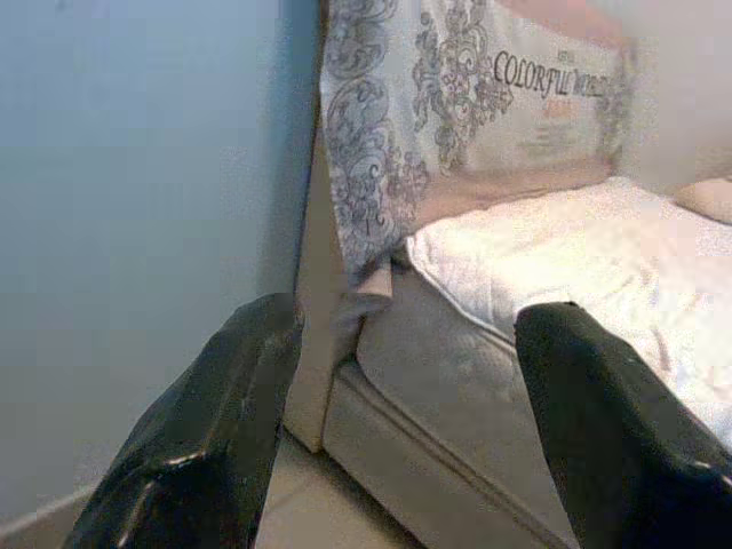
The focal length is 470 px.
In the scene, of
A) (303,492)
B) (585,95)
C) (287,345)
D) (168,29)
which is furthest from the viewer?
(585,95)

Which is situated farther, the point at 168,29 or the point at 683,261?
the point at 683,261

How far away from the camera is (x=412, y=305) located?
0.78 metres

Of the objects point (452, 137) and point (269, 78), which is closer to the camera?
point (269, 78)

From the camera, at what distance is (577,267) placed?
0.80 metres

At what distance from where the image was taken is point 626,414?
0.07 meters

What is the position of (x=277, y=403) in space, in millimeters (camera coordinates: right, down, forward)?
(-17, 23, 86)

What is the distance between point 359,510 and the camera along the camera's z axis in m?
0.96

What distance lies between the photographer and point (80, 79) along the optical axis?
53.1 centimetres

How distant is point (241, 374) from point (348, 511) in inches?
39.47

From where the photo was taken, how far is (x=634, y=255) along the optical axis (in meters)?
0.91

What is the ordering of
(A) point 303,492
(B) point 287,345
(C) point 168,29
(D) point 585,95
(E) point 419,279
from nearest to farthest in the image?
(B) point 287,345 < (C) point 168,29 < (E) point 419,279 < (A) point 303,492 < (D) point 585,95

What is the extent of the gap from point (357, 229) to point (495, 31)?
51.9 centimetres

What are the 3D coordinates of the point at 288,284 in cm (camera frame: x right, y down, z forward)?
(-16.2, 1.5, 93.1)

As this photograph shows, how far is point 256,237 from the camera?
82.3 centimetres

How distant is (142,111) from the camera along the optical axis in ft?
1.95

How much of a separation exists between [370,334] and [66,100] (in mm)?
570

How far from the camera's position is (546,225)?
967mm

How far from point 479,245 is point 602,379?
0.74m

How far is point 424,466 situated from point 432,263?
0.37 meters

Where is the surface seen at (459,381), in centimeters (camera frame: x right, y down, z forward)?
(14.1, 16.7, 74.5)

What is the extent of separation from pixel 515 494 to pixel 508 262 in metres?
0.36

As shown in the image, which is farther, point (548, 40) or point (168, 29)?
point (548, 40)
